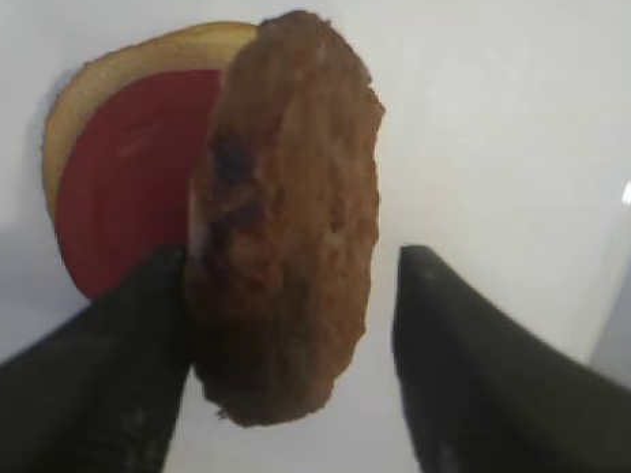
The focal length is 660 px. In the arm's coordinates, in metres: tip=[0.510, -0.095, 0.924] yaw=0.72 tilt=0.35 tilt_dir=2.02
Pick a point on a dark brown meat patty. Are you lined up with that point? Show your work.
Dark brown meat patty: pixel (286, 220)
Where the gripper would land: (295, 294)
Error right in the image ≈ -0.004 m
Error up in the image ≈ 0.015 m
Image right, in the arm's axes = (cos(yaw), sin(yaw)) = (cos(0.72), sin(0.72)) = (0.752, 0.659)
Image up, in the arm's axes = (-sin(yaw), cos(yaw)) = (-0.659, 0.752)
Move = error right × image right + error up × image up = -0.004 × (0.752, 0.659) + 0.015 × (-0.659, 0.752) = (-0.013, 0.009) m
Goal = tip + move = (0.510, -0.095) + (-0.013, 0.009) = (0.497, -0.086) m
Length of the move = √((-0.013)² + 0.009²) = 0.016 m
Lined up (within 0.02 m)? 0.016 < 0.02, so yes
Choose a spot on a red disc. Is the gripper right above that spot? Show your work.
Red disc: pixel (131, 192)
Where the gripper would land: (295, 294)
Error right in the image ≈ -0.039 m
Error up in the image ≈ 0.013 m
Image right, in the arm's axes = (cos(yaw), sin(yaw)) = (cos(0.72), sin(0.72)) = (0.752, 0.659)
Image up, in the arm's axes = (-sin(yaw), cos(yaw)) = (-0.659, 0.752)
Move = error right × image right + error up × image up = -0.039 × (0.752, 0.659) + 0.013 × (-0.659, 0.752) = (-0.038, -0.016) m
Goal = tip + move = (0.510, -0.095) + (-0.038, -0.016) = (0.472, -0.111) m
Length of the move = √((-0.038)² + (-0.016)²) = 0.041 m
Lined up (within 0.02 m)? 0.041 ≥ 0.02, so no
